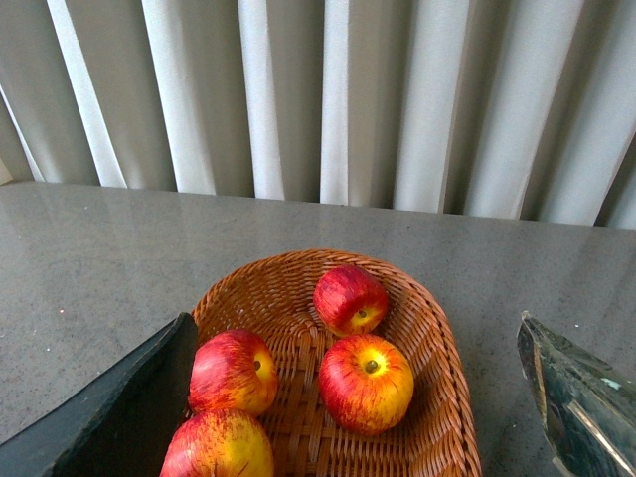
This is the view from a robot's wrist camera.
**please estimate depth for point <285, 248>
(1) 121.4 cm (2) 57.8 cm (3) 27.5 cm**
(2) 57.8 cm

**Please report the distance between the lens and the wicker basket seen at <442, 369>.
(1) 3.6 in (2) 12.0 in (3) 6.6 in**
(2) 12.0 in

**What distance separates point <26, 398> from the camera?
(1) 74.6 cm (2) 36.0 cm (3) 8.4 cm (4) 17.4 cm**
(2) 36.0 cm

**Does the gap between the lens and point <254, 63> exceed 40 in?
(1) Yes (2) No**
(2) No

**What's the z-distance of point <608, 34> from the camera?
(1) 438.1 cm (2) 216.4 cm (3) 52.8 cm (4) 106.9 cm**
(3) 52.8 cm

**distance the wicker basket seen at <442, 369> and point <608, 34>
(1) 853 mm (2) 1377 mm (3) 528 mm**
(3) 528 mm

